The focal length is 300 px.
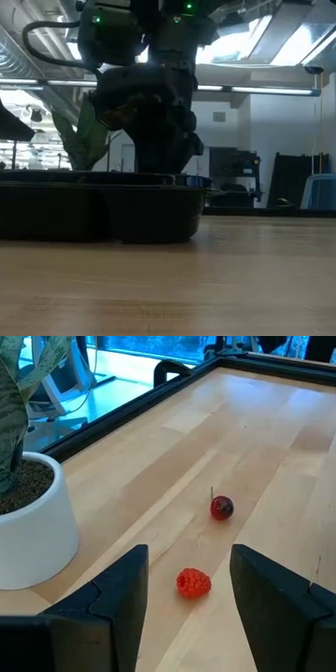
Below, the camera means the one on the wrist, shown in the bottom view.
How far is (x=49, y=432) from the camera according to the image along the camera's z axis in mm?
1788

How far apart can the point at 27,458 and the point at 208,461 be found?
218mm

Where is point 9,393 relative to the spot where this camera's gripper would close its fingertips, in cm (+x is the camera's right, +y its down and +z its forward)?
(-9.3, -7.9, 5.0)

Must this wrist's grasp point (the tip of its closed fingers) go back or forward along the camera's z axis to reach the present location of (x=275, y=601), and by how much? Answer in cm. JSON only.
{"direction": "back", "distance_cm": 3.7}

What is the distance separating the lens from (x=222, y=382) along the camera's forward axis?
621 millimetres

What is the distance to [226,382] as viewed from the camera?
621mm

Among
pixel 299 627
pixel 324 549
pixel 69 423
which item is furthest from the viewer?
pixel 69 423

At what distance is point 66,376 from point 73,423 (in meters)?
0.430

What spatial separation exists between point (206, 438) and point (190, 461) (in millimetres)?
68

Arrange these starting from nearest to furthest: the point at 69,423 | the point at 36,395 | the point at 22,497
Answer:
the point at 22,497 → the point at 36,395 → the point at 69,423

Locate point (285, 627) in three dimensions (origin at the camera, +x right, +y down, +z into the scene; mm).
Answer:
(27, 28, 68)

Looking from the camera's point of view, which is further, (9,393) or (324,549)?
(324,549)

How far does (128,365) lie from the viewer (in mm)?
3250

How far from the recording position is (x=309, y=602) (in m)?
0.065

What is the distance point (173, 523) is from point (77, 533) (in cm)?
9.2

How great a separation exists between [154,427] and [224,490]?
176mm

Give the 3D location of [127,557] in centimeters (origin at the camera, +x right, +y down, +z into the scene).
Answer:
(-1.2, 1.6, 9.2)

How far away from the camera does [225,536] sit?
287 mm

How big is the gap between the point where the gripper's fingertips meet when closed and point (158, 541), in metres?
0.172

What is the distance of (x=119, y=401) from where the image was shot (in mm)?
2474

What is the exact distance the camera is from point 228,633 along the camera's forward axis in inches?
8.36

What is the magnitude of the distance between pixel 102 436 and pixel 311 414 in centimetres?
34.8

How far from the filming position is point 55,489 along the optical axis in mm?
221

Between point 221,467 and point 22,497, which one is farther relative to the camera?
point 221,467

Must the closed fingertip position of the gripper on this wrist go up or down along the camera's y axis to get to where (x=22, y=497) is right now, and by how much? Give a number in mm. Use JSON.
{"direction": "up", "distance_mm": 25}

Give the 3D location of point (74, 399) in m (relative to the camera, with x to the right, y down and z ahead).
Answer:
(-0.507, -0.566, 1.623)
